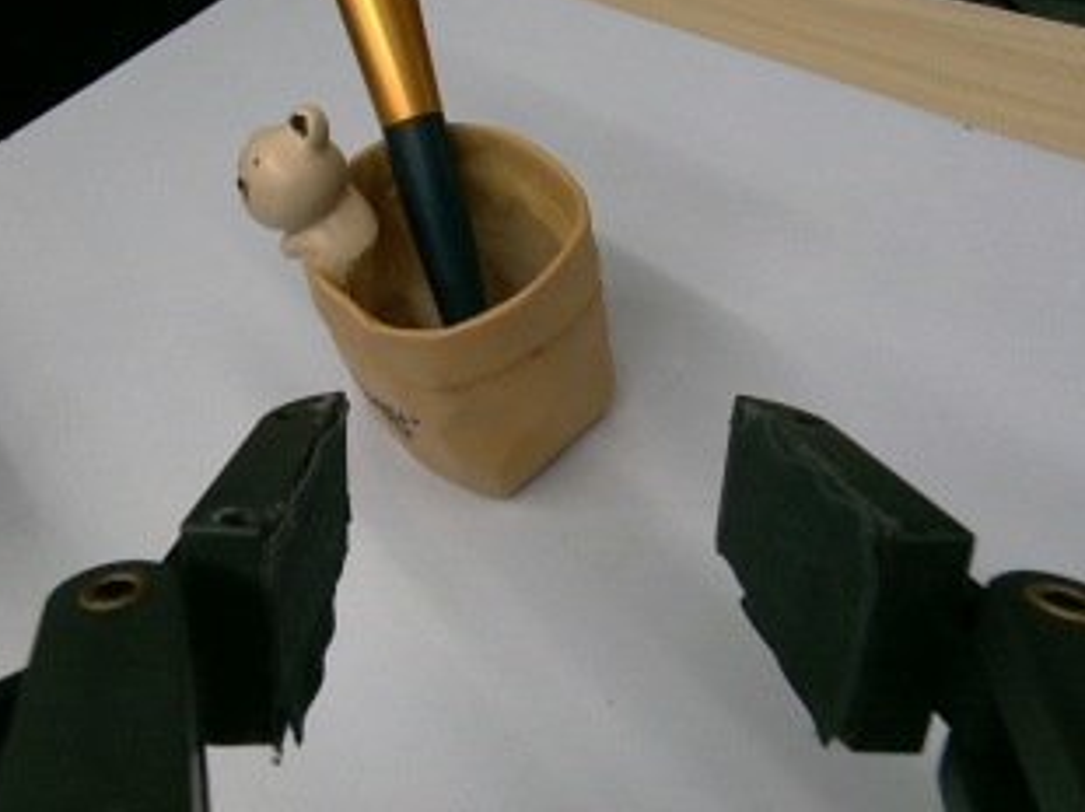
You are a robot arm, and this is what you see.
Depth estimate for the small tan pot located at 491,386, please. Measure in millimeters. About 180 millimeters.
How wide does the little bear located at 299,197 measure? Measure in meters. Somewhere near 0.022 meters.
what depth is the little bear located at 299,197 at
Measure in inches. It's 6.9 inches away.
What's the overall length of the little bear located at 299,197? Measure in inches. around 1.6 inches
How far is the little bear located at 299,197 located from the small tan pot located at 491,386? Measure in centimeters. roughly 6.3 centimeters
